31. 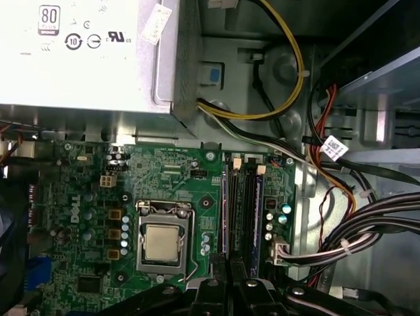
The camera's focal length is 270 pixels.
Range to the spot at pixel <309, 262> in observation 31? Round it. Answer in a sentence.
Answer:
It's about 19 cm away.
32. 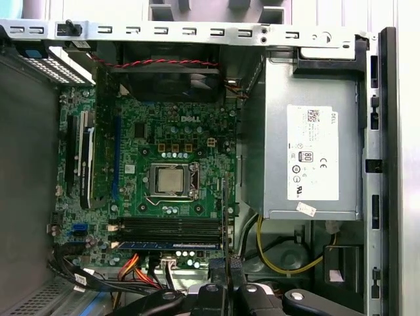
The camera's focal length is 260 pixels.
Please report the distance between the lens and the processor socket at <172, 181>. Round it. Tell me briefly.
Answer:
Maybe 35 cm.
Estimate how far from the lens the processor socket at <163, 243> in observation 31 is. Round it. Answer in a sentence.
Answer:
I'd estimate 24 cm.
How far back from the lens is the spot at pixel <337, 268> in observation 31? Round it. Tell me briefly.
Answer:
26 cm, roughly.
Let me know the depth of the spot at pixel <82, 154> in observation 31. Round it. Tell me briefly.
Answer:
About 25 cm from the camera.
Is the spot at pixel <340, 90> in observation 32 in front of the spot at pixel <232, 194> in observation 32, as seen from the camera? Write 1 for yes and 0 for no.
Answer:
1
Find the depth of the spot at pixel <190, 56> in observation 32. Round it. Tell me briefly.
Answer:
Around 22 cm.
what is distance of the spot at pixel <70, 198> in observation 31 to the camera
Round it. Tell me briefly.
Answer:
Roughly 25 cm from the viewpoint.
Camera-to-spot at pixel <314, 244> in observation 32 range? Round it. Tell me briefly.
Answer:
Maybe 35 cm.
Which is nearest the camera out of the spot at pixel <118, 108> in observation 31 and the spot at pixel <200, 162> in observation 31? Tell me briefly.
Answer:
Closer: the spot at pixel <118, 108> in observation 31
